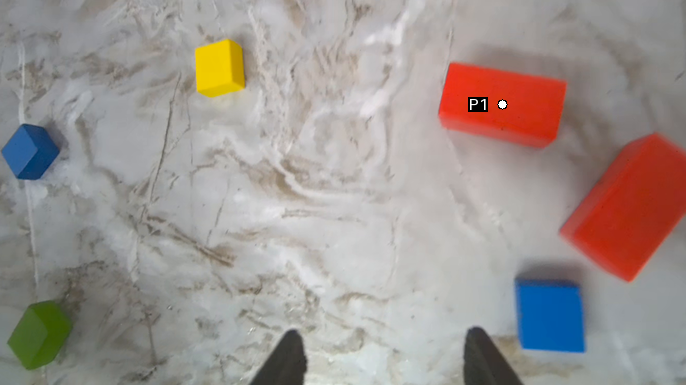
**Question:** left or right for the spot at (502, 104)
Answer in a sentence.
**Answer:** Aligning the TCP with the spot at (502, 104) requires a shift to the right.

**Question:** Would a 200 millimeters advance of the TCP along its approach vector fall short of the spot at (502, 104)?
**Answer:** nope

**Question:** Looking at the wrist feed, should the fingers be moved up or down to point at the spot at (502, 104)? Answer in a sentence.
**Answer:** For the jaws to point directly at the spot at (502, 104), the camera frame direction is up.

